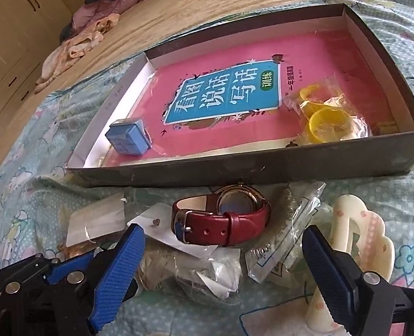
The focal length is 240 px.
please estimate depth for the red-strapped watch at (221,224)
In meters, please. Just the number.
0.107
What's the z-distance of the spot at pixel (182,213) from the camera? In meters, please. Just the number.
0.110
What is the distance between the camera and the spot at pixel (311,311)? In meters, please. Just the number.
0.097
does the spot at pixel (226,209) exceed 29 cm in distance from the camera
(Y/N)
N
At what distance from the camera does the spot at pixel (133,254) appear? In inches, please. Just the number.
4.0
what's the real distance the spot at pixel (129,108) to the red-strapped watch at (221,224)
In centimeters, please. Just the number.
25.2
